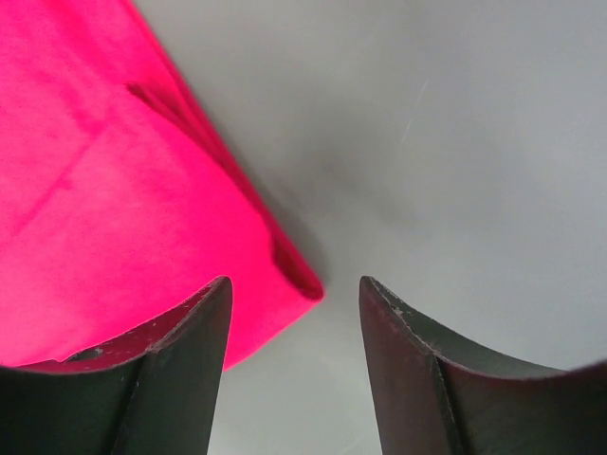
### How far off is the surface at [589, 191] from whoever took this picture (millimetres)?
156 millimetres

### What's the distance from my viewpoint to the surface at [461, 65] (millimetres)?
154 millimetres

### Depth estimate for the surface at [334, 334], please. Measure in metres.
0.195 metres

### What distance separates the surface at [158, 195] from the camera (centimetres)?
19.4 centimetres

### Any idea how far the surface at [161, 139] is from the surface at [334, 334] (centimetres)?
13.3 centimetres

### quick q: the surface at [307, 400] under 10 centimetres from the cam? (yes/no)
No

